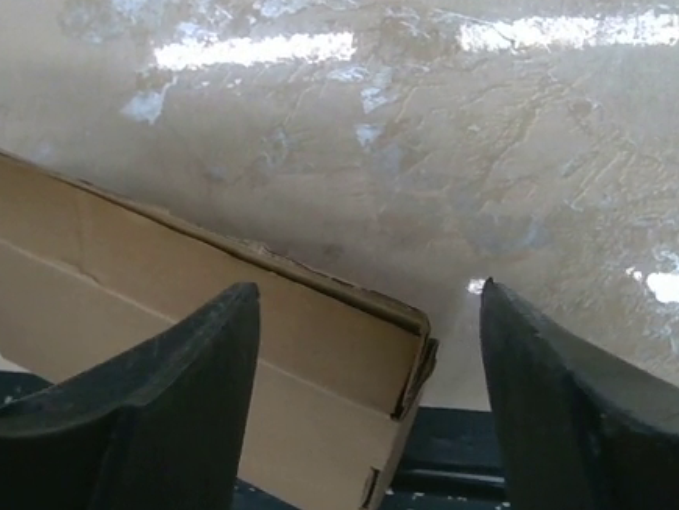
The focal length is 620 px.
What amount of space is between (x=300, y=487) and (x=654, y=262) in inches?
6.63

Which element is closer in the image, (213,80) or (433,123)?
(433,123)

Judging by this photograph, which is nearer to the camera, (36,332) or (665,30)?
(665,30)

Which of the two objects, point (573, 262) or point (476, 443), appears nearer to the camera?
point (573, 262)

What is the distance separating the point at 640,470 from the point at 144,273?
6.57 inches

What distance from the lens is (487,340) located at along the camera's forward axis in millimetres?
140

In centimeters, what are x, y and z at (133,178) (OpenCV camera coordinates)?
(-10.1, -3.8, 30.7)

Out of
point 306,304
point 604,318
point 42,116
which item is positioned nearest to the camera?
point 306,304

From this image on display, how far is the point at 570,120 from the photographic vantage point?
239 millimetres

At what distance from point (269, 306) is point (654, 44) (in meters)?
0.175

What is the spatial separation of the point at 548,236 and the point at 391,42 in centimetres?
10.5

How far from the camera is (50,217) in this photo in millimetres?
210

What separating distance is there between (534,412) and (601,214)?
6.55 inches

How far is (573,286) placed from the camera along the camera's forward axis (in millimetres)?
251

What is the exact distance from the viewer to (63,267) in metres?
0.203

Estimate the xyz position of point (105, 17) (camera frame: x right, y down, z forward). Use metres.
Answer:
(-0.113, -0.115, 0.296)

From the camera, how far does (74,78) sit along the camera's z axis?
307 millimetres

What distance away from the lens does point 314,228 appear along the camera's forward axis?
0.925 feet

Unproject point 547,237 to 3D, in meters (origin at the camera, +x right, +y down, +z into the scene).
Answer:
(0.086, -0.007, 0.251)

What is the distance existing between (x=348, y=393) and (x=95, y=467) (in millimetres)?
116

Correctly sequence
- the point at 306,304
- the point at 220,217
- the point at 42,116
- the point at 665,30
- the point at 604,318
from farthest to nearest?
the point at 42,116 > the point at 220,217 > the point at 604,318 > the point at 665,30 > the point at 306,304

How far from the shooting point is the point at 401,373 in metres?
0.177

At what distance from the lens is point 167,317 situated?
19.3cm
